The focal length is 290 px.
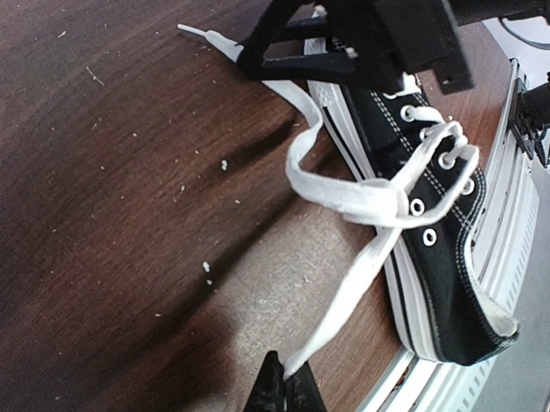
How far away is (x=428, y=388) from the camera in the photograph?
0.168 metres

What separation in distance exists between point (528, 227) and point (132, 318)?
40.7 cm

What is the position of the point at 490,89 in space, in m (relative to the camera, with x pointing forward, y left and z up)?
(0.300, -0.284, 0.171)

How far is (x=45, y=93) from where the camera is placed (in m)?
0.107

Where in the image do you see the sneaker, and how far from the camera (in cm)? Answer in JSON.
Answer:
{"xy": [434, 249], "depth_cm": 14.0}

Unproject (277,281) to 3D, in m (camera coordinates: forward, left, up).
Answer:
(0.141, 0.003, -0.033)

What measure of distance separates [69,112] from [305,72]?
11.9cm

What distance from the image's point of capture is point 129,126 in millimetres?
124

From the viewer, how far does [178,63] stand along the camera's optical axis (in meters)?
0.139

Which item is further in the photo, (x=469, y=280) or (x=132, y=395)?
(x=469, y=280)

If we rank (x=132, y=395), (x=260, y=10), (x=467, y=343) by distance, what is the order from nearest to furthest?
(x=132, y=395) < (x=467, y=343) < (x=260, y=10)

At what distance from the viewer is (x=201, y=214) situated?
132 mm

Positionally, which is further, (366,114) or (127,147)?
(366,114)

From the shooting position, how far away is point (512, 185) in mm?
269

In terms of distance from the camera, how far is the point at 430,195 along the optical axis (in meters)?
0.141

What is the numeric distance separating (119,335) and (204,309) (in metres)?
0.042

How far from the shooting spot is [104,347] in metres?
0.103

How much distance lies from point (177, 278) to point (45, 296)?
0.065m
